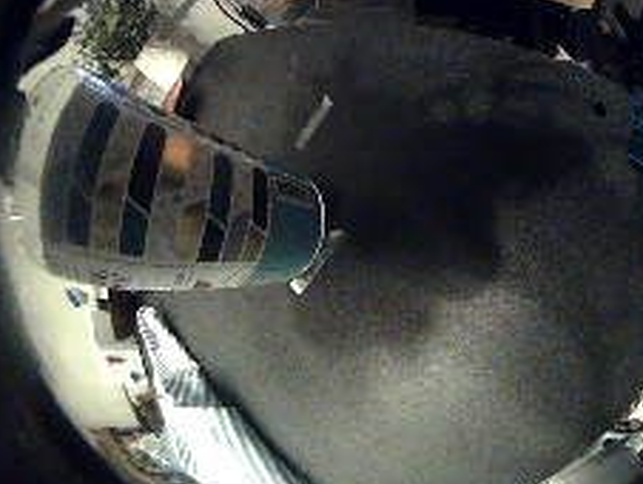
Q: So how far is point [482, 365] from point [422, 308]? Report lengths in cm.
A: 4
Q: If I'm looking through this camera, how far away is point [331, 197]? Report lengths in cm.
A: 13
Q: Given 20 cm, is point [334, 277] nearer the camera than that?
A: Yes.
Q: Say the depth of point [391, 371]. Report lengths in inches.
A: 4
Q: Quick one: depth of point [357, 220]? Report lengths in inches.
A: 5
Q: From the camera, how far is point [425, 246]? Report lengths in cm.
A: 9
